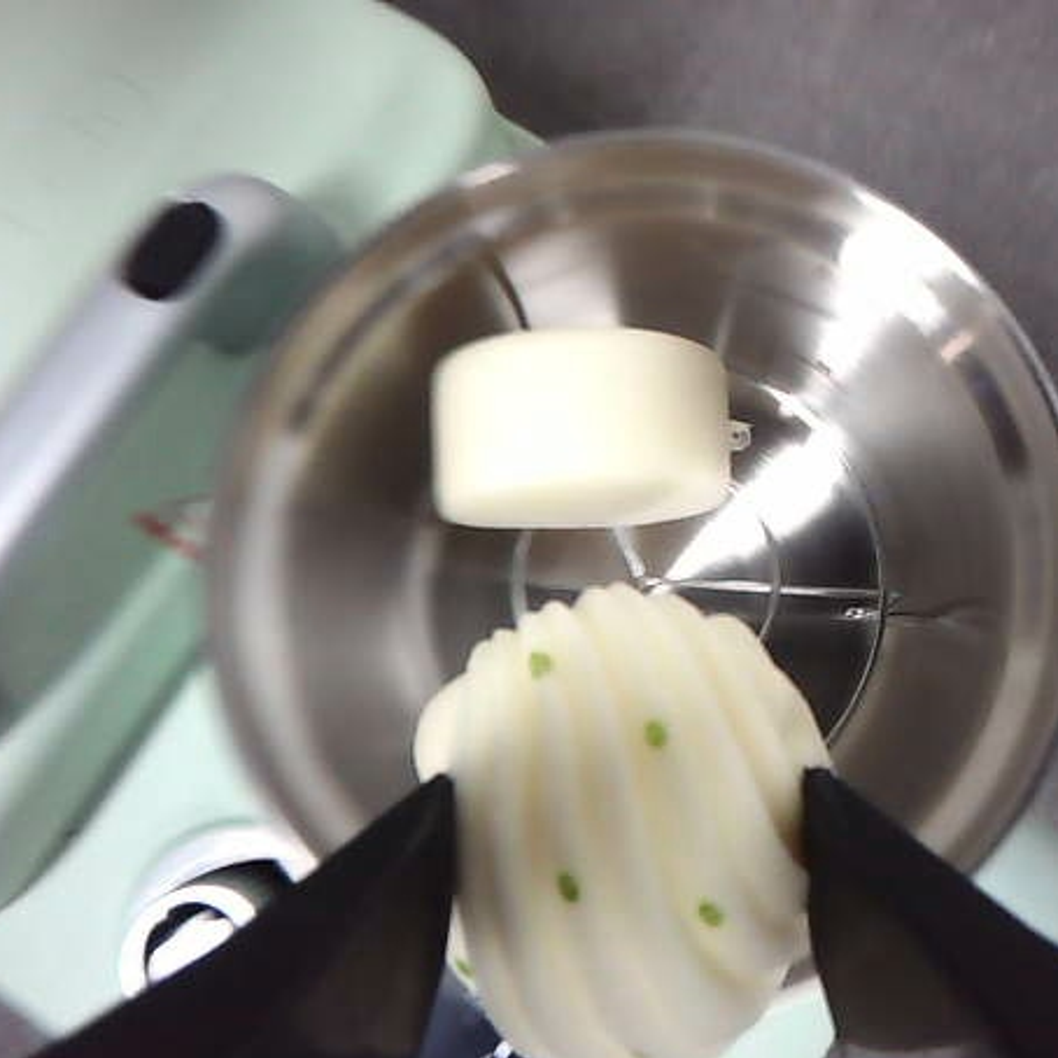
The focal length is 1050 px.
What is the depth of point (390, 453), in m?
0.218
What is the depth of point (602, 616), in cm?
12.7
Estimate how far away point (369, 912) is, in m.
0.090
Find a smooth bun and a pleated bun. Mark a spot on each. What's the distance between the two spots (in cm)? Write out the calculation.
Smooth bun: pixel (576, 427), depth ≈ 20.1 cm
Pleated bun: pixel (625, 816), depth ≈ 11.1 cm
Gap in the image plane ≈ 5.3 cm
Depth gap = 20.1 − 11.1 = 9.0 cm
Total distance = √(gap in the image plane² + depth gap²) = √(5.3² + 9.0²) = 10.4 cm
